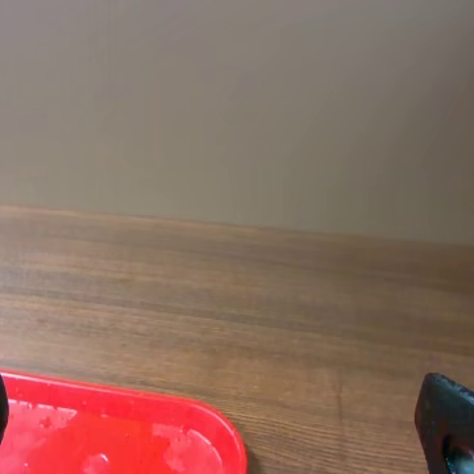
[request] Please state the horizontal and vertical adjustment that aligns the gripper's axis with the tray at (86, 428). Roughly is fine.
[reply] 9 cm left, 18 cm down
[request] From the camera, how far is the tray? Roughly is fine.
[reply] 30 cm
